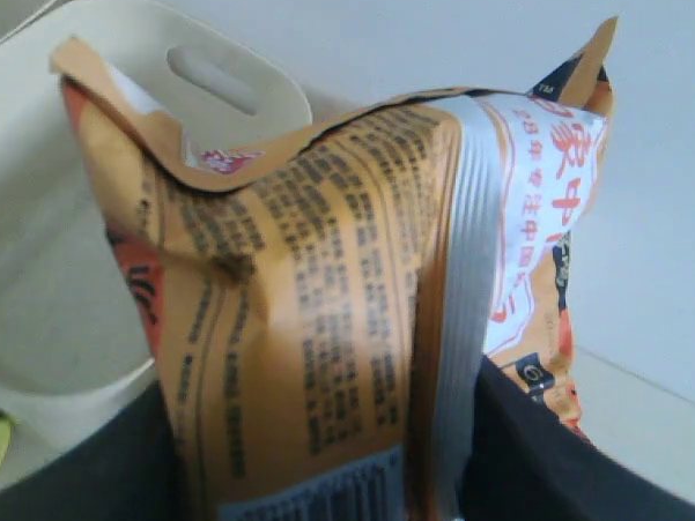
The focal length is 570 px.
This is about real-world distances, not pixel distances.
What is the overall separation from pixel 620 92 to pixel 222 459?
310mm

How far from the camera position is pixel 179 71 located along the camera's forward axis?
40.1 centimetres

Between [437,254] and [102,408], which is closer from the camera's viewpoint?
[437,254]

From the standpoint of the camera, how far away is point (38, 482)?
69 mm

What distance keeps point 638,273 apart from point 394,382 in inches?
15.04

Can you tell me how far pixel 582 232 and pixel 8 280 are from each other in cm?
39.6

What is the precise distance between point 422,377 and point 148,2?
1.159 ft

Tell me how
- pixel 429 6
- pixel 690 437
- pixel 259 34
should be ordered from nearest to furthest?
1. pixel 429 6
2. pixel 259 34
3. pixel 690 437

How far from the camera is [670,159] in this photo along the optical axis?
33.5 centimetres

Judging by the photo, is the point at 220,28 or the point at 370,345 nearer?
the point at 370,345

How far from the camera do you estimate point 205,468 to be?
0.082 m

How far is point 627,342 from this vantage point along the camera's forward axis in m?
0.479

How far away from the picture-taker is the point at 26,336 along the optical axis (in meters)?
0.377

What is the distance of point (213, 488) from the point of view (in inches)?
3.26

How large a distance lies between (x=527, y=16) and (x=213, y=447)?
0.290 meters

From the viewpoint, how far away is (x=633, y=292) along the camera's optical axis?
431mm

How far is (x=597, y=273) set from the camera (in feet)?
1.404

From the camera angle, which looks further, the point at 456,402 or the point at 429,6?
the point at 429,6

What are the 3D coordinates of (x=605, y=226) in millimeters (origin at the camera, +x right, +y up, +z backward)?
(174, 23, -391)

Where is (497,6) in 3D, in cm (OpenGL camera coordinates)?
(8.0, 13.5, -30.0)

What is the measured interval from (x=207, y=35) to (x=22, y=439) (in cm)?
27.6

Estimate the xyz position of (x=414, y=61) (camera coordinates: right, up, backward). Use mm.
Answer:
(41, 121, -344)

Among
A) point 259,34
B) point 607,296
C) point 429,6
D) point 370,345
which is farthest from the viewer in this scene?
point 607,296
